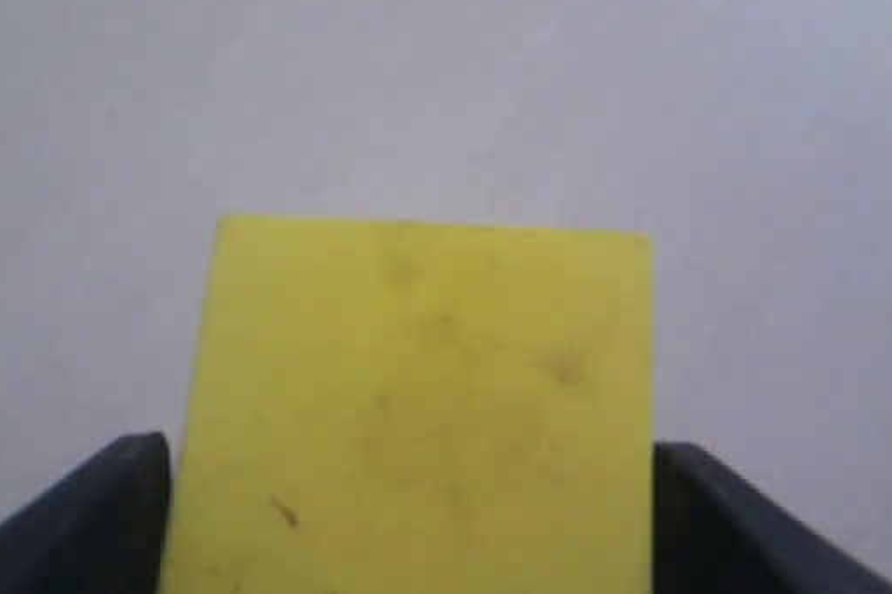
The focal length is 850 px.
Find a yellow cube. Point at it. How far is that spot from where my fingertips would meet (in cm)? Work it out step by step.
Where the fingertips would meet: pixel (420, 501), depth ≈ 12.0 cm
Yellow cube: pixel (413, 513), depth ≈ 9.9 cm
Ahead = object depth - fingertip depth = 9.9 - 12.0 = -2.1 cm
Right of the fingertips ≈ -0.1 cm
Down from the fingertips ≈ -0.4 cm
Distance = √(ahead² + right² + down²) = √((-2.1)² + (-0.1)² + (-0.4)²) = 2.1 cm
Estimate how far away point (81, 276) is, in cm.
26.7
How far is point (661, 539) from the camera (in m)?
0.112
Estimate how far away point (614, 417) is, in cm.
10.2
